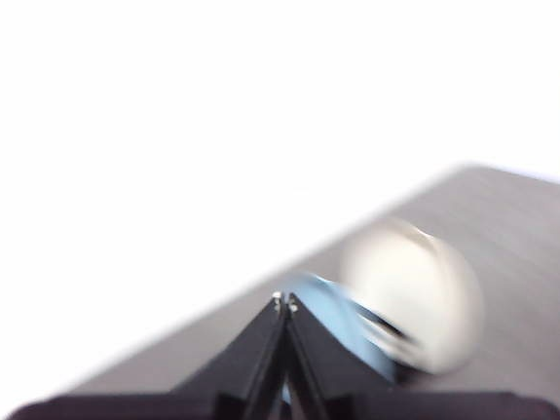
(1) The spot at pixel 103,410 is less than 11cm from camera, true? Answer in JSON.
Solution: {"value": true}
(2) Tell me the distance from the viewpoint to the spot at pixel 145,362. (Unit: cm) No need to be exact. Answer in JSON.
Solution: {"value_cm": 79}
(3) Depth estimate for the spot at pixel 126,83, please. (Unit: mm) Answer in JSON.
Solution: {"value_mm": 693}
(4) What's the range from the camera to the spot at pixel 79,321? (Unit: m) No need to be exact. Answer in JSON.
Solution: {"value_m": 0.78}
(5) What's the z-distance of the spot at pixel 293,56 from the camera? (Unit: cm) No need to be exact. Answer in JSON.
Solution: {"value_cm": 80}
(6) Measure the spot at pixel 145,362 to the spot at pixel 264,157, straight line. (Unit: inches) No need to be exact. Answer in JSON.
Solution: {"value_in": 17}
